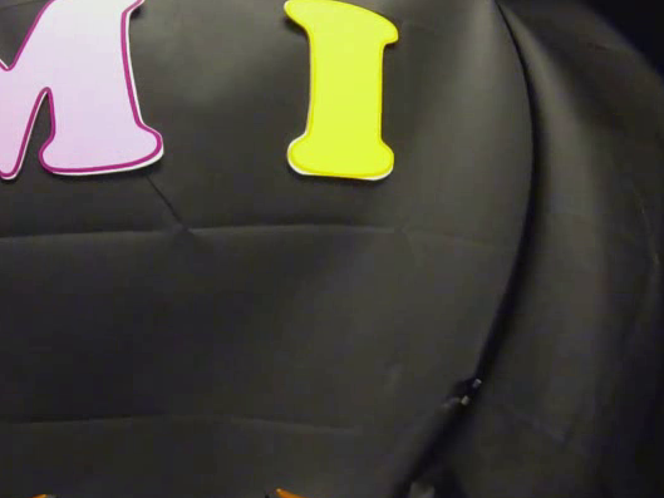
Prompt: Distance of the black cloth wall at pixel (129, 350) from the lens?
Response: 18.2 inches

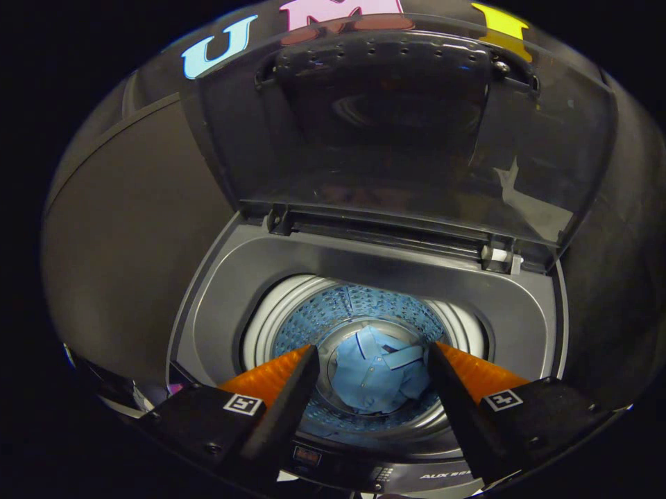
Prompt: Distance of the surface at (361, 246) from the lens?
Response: 8.7 inches

